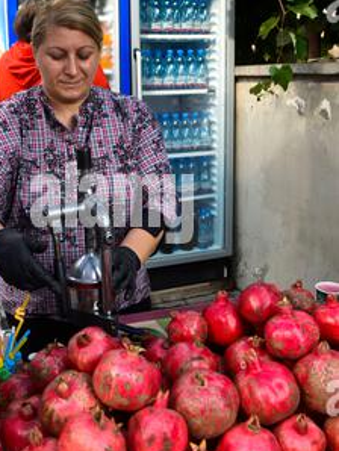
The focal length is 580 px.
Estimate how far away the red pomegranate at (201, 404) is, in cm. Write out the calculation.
Edge pixels: (206, 368), (206, 440)
Real size ~ 11.7 cm
Size in the image = 440 - 368 = 72 px
Depth = focal length * real size / size in the image = 580 * 11.7 / 72 = 94.2 cm
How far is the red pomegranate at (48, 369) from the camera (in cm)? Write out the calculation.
Edge pixels: (31, 377), (66, 347)
Real size ~ 9.2 cm
Size in the image = sqrt((66 - 31)**2 + (377 - 347)**2) = 46 px
Depth = focal length * real size / size in the image = 580 * 9.2 / 46 = 116.0 cm
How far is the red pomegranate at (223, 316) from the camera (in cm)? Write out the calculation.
Edge pixels: (216, 294), (235, 341)
Real size ~ 11.0 cm
Size in the image = sqrt((235 - 216)**2 + (341 - 294)**2) = 51 px
Depth = focal length * real size / size in the image = 580 * 11.0 / 51 = 125.1 cm
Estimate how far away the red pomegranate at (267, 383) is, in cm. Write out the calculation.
Edge pixels: (235, 375), (298, 406)
Real size ~ 12.1 cm
Size in the image = sqrt((298 - 235)**2 + (406 - 375)**2) = 70 px
Depth = focal length * real size / size in the image = 580 * 12.1 / 70 = 100.3 cm
